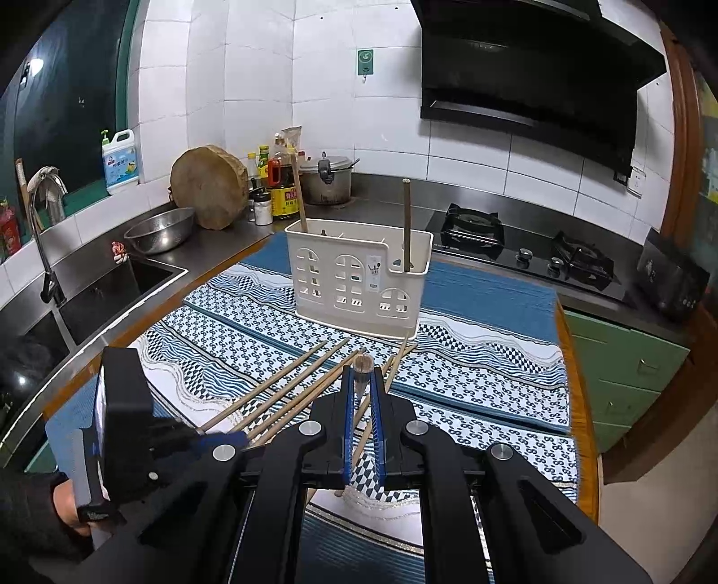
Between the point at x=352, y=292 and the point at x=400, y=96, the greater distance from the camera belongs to the point at x=400, y=96.
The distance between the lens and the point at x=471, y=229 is 31.5 inches.
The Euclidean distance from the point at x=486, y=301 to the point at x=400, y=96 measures 37.0 inches.
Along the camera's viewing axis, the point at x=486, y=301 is 18.1 inches out.
